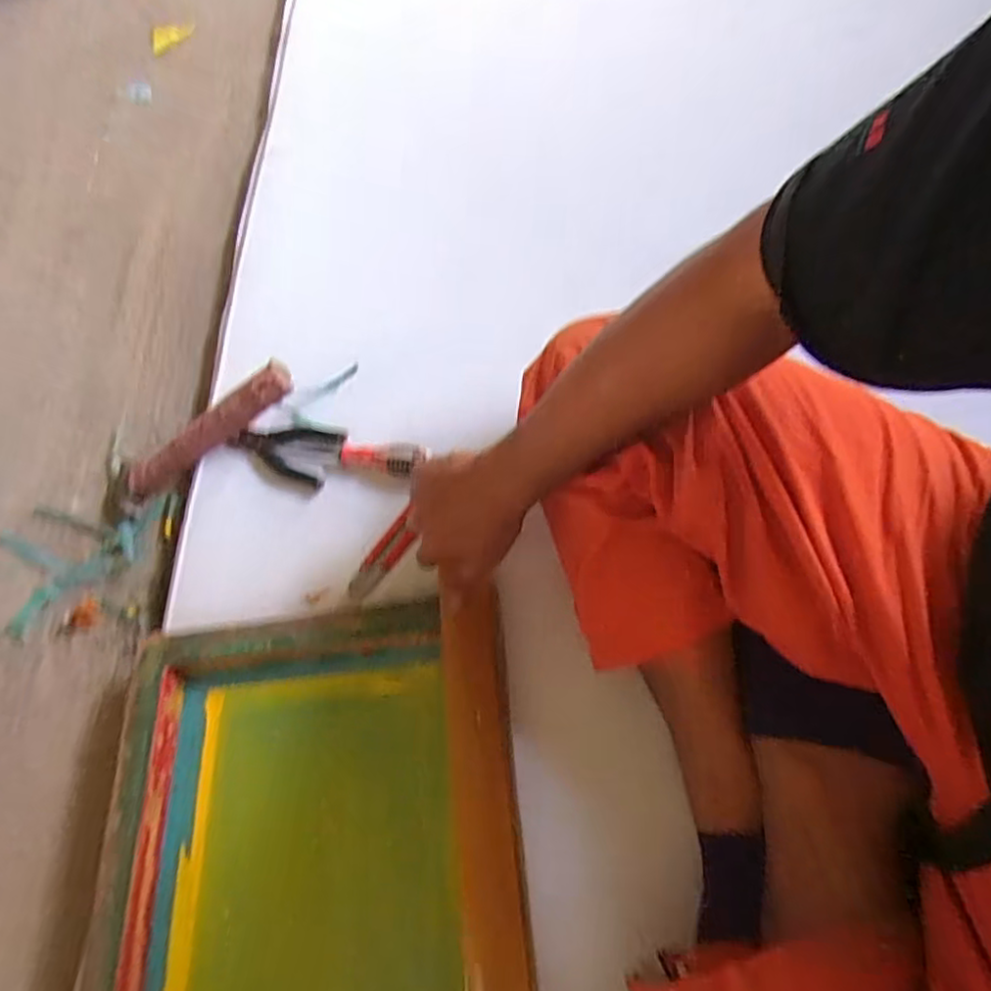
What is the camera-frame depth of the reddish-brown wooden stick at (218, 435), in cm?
76.8
